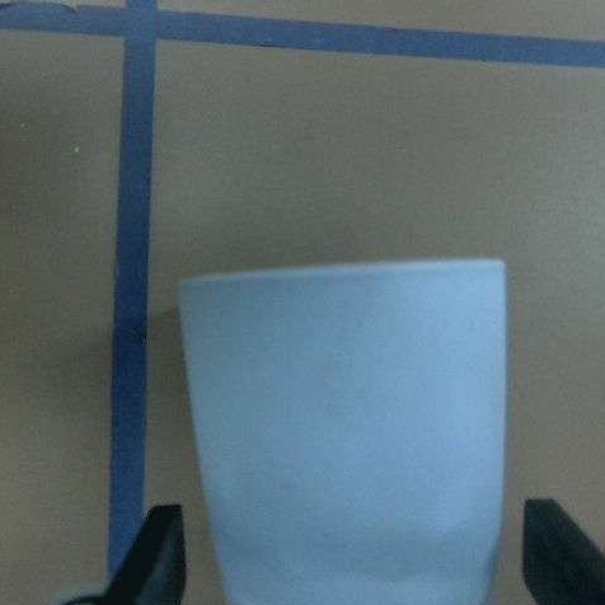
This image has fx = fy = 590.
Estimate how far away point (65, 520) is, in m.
0.171
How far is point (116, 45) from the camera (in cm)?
18.6
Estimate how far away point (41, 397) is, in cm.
17.3
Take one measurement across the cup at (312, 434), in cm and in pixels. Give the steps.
Real span ≈ 9.6 cm
Endpoints: (196, 434), (503, 434)
Span in pixels = 503 - 196 = 307 px
